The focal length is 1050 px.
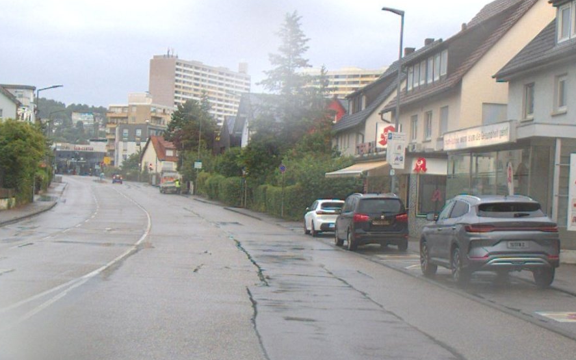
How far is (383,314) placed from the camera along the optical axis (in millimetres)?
14866

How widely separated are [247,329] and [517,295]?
6.62m

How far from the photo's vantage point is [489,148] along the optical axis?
119 ft

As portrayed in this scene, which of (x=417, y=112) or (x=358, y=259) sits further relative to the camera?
(x=417, y=112)

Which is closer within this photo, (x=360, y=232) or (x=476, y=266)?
(x=476, y=266)

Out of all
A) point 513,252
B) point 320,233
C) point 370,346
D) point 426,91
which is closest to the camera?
point 370,346

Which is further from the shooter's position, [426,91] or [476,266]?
[426,91]

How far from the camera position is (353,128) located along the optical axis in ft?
228

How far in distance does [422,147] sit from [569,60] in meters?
17.8

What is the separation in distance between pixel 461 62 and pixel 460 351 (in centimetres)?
3766

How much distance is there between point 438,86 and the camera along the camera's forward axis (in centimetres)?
4721

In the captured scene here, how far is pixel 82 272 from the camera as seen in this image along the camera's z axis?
20634mm

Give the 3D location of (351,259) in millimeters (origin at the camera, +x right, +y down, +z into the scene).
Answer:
(1669, 1998, 27737)

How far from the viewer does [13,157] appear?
66.9 m

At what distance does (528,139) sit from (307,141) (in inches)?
1555

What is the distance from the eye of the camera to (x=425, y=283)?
20430 millimetres

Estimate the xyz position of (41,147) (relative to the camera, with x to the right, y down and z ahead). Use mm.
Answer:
(-16085, -2025, 67926)

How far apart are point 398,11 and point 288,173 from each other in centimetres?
2855

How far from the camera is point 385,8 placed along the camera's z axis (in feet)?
124

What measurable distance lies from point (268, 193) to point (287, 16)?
53.8 ft

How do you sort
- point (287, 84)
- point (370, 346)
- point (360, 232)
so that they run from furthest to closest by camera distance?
point (287, 84) → point (360, 232) → point (370, 346)

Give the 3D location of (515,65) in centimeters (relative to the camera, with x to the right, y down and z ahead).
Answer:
(793, -378, 3700)

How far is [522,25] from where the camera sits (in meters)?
45.5
